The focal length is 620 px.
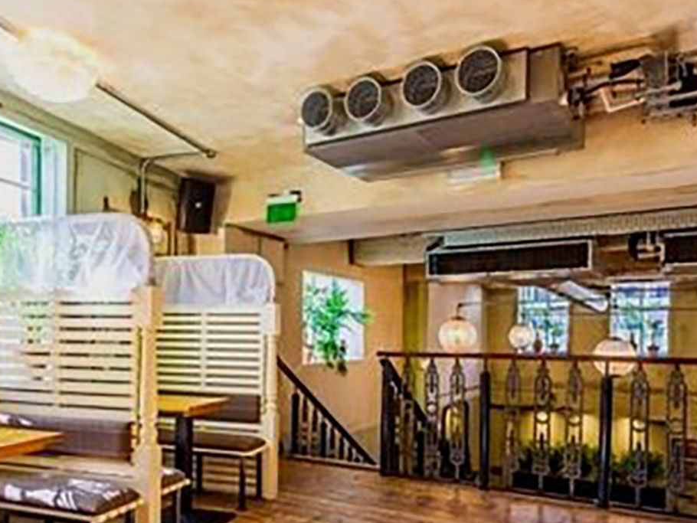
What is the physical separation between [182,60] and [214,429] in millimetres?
2564

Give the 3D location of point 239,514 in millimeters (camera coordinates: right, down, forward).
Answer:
(-755, 1772, 4080)

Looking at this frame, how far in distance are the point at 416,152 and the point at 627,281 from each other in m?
6.71

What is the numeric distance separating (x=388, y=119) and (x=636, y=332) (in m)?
9.47

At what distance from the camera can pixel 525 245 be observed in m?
6.14

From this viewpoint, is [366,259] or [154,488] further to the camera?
[366,259]

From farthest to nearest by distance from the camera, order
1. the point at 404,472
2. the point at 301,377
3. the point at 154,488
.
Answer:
the point at 301,377, the point at 404,472, the point at 154,488

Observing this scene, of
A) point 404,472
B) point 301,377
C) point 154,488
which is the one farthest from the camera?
point 301,377

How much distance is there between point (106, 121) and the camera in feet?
14.9

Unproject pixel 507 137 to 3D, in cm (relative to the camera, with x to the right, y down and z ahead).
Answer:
(91, -67, 365)

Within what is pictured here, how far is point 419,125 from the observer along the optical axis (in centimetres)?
357

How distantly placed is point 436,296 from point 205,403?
21.6ft

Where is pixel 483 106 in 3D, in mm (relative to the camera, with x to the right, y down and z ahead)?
(712, -780, 3379)

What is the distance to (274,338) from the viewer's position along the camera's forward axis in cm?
459

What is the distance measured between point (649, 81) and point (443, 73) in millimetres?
1088

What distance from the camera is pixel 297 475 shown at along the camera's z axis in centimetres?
524

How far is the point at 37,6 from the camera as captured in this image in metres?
3.11

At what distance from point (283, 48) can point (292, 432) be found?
414cm

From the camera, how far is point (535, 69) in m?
3.33

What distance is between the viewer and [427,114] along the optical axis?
3521mm

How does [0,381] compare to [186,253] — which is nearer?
[0,381]

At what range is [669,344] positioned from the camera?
36.9ft

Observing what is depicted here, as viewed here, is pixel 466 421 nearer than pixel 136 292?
No
